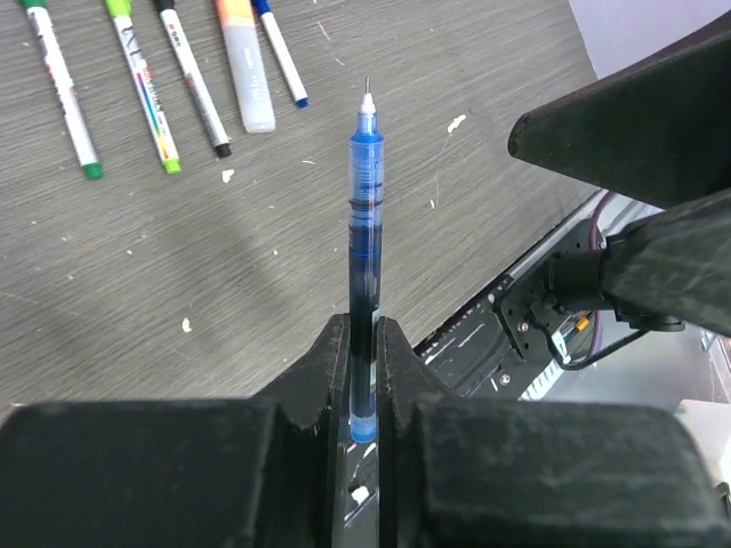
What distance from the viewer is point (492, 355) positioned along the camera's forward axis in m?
0.43

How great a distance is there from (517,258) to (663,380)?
313 mm

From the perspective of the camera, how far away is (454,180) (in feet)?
1.39

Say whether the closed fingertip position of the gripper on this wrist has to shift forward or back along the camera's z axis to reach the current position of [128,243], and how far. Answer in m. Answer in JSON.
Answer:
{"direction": "forward", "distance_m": 0.125}

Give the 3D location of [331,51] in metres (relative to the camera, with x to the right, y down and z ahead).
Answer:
(-0.028, -0.184, 0.366)

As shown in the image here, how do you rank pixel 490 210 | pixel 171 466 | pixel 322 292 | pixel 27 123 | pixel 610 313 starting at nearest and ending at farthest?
pixel 171 466, pixel 27 123, pixel 322 292, pixel 490 210, pixel 610 313

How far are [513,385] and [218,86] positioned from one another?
367 mm

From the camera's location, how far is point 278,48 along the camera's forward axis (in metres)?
0.33

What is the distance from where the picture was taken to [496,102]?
469mm

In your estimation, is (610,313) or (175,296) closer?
(175,296)

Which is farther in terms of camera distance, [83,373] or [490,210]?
[490,210]

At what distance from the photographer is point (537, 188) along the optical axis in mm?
493

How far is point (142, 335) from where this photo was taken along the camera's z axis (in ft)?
0.90

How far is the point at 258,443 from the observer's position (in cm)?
3.4

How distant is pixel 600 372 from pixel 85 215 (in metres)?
0.53

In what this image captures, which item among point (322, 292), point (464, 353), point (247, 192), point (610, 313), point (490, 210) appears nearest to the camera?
point (247, 192)

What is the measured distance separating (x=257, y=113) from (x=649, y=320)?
1.178 ft

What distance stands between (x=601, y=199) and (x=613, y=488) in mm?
607

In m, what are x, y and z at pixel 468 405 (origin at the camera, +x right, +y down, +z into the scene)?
(0.008, 0.010, 0.035)

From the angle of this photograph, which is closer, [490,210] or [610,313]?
[490,210]

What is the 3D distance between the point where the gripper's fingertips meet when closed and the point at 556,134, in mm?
88

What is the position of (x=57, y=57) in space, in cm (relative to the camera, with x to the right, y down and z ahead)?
(-17.8, -12.6, 25.6)

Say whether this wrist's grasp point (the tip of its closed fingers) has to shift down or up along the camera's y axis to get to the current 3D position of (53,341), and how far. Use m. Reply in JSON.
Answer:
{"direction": "down", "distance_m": 0.020}

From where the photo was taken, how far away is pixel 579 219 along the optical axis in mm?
525

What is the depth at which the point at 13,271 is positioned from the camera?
0.24m

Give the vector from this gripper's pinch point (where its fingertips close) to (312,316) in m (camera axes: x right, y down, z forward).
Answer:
(-0.038, 0.014, 0.186)

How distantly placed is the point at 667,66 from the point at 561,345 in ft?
1.30
